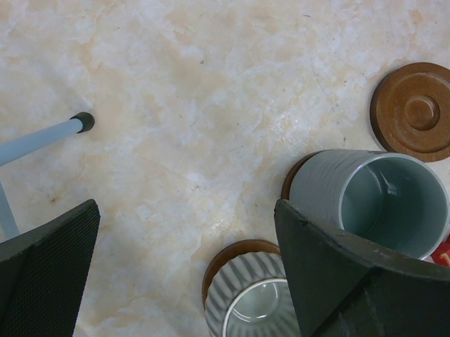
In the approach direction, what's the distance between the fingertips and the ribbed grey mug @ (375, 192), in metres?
The ribbed grey mug @ (375, 192): 0.101 m.
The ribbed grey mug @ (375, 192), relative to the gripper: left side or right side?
For the ribbed grey mug @ (375, 192), it's right.
